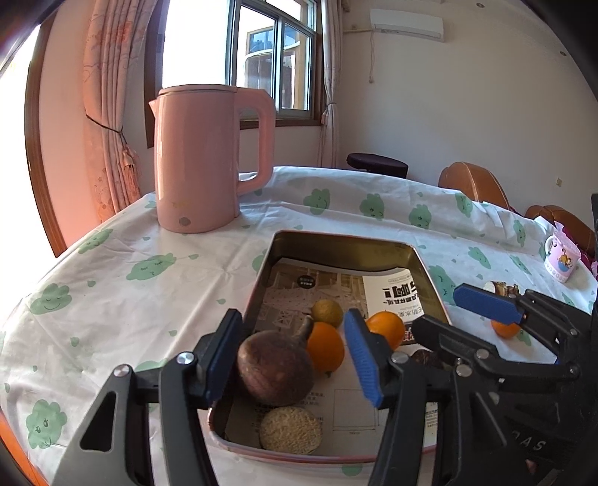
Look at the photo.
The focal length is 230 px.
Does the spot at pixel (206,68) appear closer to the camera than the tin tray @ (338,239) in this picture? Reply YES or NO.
NO
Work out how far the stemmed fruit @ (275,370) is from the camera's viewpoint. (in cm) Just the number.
10.4
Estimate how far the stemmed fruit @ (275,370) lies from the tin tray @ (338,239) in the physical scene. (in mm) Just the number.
159
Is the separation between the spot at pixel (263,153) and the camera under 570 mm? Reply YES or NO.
YES
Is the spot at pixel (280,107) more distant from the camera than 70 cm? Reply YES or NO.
YES
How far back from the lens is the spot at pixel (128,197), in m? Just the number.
0.672
